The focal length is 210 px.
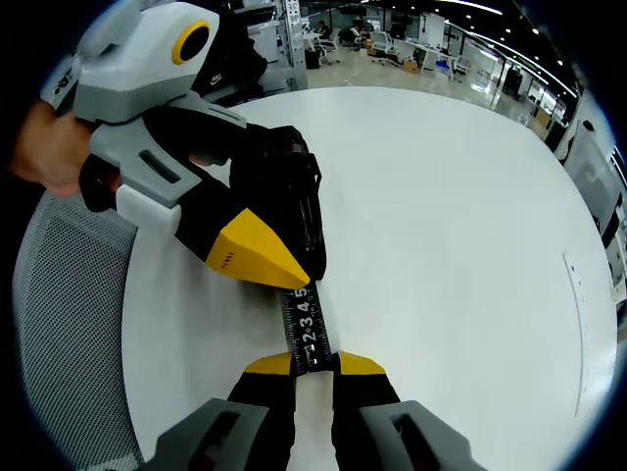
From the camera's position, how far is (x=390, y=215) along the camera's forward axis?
169mm

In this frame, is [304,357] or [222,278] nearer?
[304,357]

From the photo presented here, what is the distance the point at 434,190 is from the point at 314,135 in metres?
0.159

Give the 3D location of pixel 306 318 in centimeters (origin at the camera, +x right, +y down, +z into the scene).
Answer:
(-0.5, 3.9, 11.3)

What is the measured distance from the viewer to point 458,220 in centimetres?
16.3

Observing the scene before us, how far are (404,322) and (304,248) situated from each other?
0.088m

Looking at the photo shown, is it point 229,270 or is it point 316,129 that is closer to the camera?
point 229,270

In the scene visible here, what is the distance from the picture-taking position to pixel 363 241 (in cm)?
16.1

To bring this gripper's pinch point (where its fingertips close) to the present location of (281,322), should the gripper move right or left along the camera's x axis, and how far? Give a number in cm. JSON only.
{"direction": "left", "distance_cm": 2.8}

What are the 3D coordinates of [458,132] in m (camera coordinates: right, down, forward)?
(0.233, -0.191, 0.240)

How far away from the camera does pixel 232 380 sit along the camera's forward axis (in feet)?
0.394

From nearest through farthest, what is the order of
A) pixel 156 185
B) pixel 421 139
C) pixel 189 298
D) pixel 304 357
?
pixel 156 185 → pixel 304 357 → pixel 189 298 → pixel 421 139

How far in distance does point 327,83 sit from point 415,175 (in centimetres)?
291.2

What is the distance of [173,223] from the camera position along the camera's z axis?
0.074 m

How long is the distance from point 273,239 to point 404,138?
0.758 feet

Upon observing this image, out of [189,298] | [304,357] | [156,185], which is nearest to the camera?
[156,185]

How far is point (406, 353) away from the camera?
121 mm

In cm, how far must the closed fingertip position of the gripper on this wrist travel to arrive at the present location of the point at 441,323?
9.0

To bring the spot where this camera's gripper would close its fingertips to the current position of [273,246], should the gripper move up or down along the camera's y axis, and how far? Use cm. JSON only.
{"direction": "up", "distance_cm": 6.3}

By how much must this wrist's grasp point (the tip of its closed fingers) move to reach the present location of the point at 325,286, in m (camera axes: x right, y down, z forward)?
(0.003, -0.036, 0.022)

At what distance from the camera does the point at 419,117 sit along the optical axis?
26.1cm

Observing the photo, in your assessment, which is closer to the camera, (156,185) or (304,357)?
(156,185)

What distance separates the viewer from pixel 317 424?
0.340ft

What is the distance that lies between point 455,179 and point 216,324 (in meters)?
0.275

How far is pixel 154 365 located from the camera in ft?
0.401

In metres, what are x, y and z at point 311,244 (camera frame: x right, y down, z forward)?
(-0.003, -0.003, 0.115)

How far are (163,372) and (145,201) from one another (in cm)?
15.1
